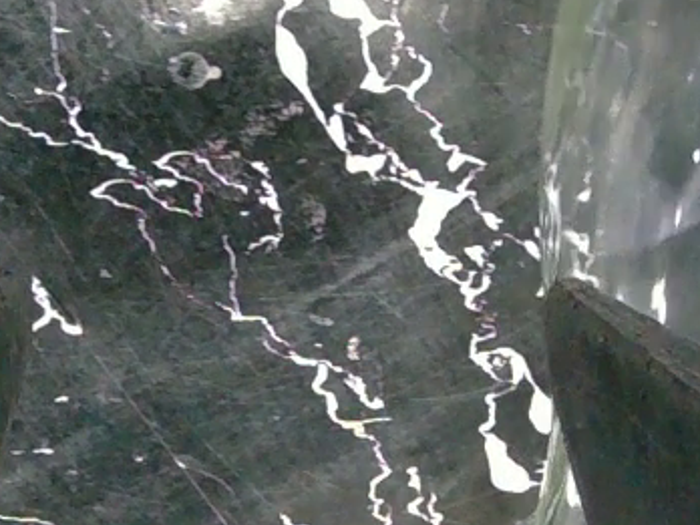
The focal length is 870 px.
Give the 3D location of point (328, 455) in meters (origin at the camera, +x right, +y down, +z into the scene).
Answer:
(-0.006, 0.046, 0.215)

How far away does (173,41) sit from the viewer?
150mm

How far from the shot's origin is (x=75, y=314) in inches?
6.79

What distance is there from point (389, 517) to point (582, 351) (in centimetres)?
11.5

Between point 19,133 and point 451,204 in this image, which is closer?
point 19,133

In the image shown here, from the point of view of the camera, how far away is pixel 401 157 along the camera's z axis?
17.7 centimetres

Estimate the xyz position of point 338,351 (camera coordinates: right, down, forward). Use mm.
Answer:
(-3, 20, 199)

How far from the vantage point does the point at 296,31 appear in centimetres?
15.6

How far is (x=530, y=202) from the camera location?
7.64 inches

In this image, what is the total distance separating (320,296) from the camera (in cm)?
18.9

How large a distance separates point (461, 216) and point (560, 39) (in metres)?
0.042

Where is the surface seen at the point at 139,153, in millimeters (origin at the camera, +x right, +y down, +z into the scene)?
(-39, -20, 159)

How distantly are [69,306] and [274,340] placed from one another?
1.77 inches

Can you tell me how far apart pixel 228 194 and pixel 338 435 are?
73 mm

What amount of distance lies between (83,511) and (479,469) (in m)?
0.101

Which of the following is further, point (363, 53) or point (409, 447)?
point (409, 447)

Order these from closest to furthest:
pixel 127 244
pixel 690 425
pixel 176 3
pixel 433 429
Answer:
pixel 690 425 < pixel 176 3 < pixel 127 244 < pixel 433 429

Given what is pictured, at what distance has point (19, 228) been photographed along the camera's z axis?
159 millimetres

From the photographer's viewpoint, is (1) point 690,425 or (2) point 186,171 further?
(2) point 186,171

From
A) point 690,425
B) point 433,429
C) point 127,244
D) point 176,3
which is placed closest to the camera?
point 690,425

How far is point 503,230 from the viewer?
0.196 m

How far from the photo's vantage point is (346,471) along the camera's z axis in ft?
0.720

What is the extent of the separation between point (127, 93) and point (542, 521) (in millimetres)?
167
